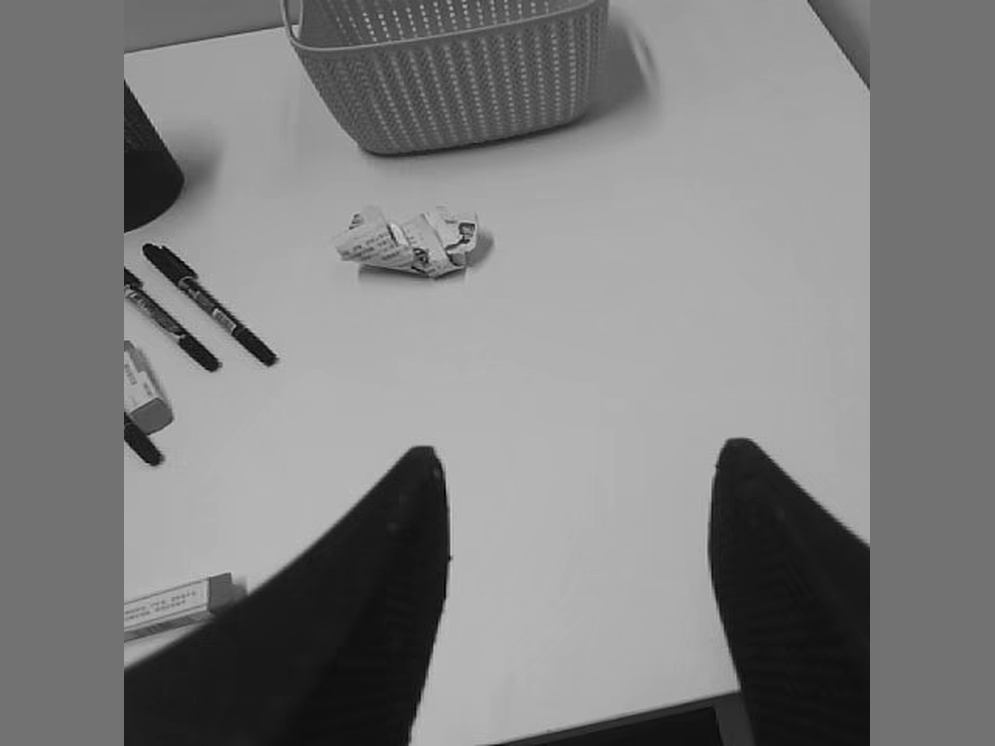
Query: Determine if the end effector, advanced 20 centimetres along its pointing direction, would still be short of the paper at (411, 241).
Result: Yep
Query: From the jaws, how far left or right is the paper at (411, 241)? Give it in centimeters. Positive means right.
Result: -9.1
